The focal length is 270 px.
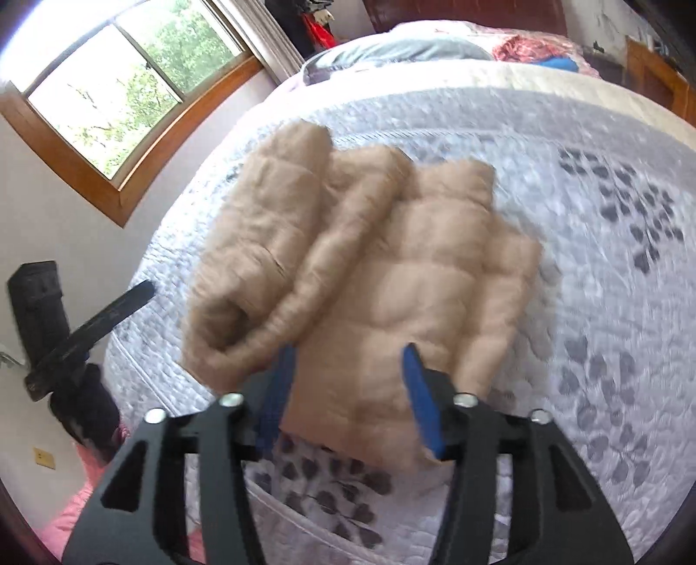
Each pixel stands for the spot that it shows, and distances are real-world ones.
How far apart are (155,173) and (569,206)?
5.297ft

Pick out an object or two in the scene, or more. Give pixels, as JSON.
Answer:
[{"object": "small yellow plate", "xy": [45, 457]}]

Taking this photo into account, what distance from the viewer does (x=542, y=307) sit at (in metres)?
0.181

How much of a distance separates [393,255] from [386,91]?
0.433 m

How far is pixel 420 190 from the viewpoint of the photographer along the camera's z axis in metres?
0.225

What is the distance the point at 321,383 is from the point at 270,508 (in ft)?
0.539

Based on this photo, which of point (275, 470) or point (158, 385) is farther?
point (158, 385)

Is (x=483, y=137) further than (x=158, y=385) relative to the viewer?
No

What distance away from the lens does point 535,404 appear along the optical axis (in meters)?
0.153

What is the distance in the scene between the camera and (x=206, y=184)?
0.547 m

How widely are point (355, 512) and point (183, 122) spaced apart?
5.709ft

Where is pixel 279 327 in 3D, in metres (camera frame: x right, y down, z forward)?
(-0.051, 0.031, 0.187)

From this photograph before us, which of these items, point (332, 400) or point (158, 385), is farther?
point (158, 385)

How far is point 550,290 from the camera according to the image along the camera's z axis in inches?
7.18

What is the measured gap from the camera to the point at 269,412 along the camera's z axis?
77 millimetres

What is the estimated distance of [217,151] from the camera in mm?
641

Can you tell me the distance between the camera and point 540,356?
6.56 inches

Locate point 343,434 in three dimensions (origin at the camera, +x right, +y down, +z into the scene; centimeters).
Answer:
(-0.5, 10.9, 17.5)
